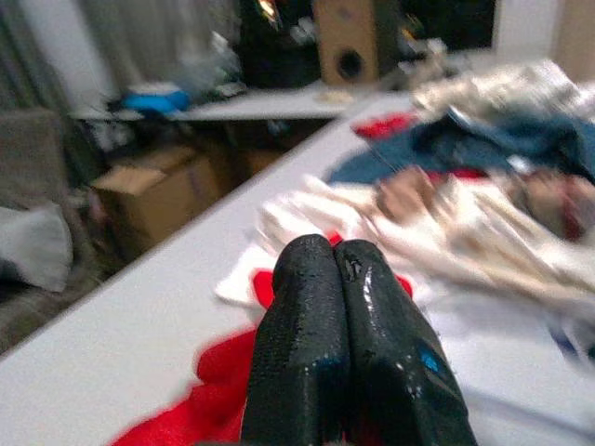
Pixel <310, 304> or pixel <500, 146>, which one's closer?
Pixel <310, 304>.
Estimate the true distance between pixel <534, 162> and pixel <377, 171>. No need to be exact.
Roughly 22 centimetres.
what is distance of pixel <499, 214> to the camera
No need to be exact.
Roughly 43 centimetres.
